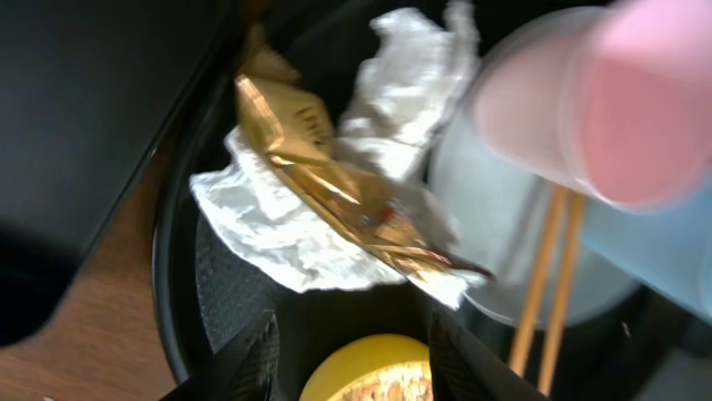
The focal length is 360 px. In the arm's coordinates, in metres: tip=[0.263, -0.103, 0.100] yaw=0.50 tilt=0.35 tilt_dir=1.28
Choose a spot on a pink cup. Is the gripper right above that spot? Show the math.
Pink cup: pixel (594, 95)
Spot straight below the gripper: (310, 231)
Gap right in the image ≈ 0.094 m
Gap up in the image ≈ 0.064 m
Image right, in the arm's axes = (cos(yaw), sin(yaw)) = (cos(0.50), sin(0.50)) = (0.878, 0.479)
Image up, in the arm's axes = (-sin(yaw), cos(yaw)) = (-0.479, 0.878)
Move = gap right * image right + gap up * image up = 0.094 * (0.878, 0.479) + 0.064 * (-0.479, 0.878) = (0.052, 0.101) m
New position = tip + move = (0.263, -0.103) + (0.052, 0.101) = (0.315, -0.002) m
Length of the move = sqrt(0.052^2 + 0.101^2) = 0.114 m
Lined up (within 0.02 m)? 0.114 >= 0.02, so no
